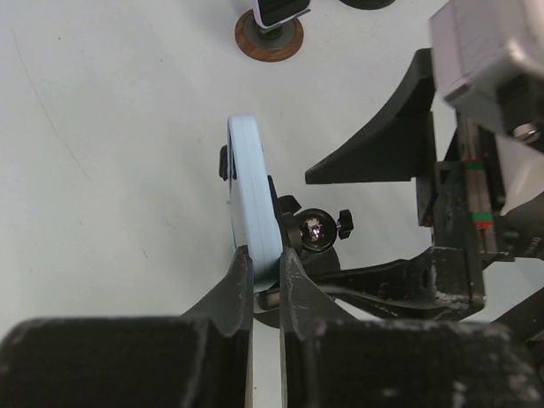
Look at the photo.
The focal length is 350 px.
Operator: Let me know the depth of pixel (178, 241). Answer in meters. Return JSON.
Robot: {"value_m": 0.374}
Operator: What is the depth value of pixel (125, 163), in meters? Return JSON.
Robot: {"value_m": 0.401}
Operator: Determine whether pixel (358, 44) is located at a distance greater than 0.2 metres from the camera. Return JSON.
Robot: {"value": true}
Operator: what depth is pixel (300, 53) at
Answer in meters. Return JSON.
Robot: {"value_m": 0.465}
